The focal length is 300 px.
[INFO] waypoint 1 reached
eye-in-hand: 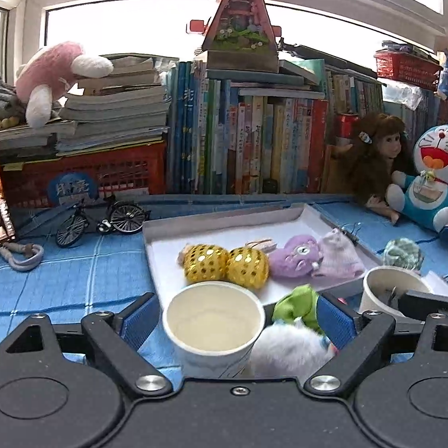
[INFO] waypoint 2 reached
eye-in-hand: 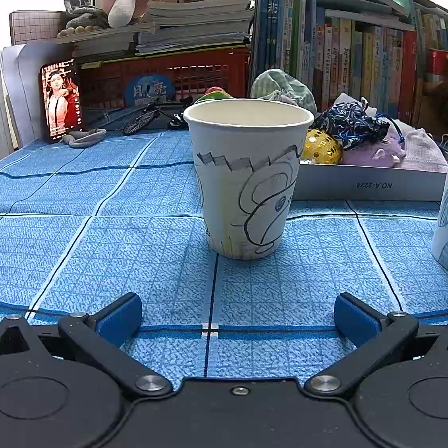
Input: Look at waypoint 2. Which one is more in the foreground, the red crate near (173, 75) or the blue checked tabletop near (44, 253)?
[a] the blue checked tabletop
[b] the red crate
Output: [a] the blue checked tabletop
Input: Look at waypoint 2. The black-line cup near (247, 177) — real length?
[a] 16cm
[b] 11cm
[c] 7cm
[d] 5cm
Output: [b] 11cm
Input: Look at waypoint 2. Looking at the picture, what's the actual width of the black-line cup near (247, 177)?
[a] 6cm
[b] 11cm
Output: [a] 6cm
